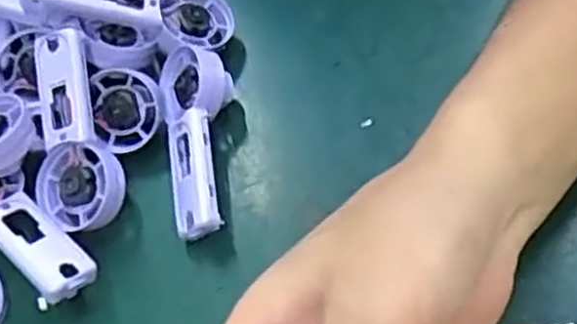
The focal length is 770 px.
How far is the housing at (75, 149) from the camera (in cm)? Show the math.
Opposite edges: (73, 28), (74, 233)
Real size ≈ 9.6 cm
Size in pixels = sqrt((74 - 73)^2 + (233 - 28)^2) = 205 px
Depth = focal length * real size / size in pixels = 770 * 9.6 / 205 = 36.1 cm
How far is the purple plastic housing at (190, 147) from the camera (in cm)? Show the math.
Opposite edges: (189, 44), (213, 232)
Real size ≈ 9.0 cm
Size in pixels = sqrt((213 - 189)^2 + (232 - 44)^2) = 190 px
Depth = focal length * real size / size in pixels = 770 * 9.0 / 190 = 36.5 cm
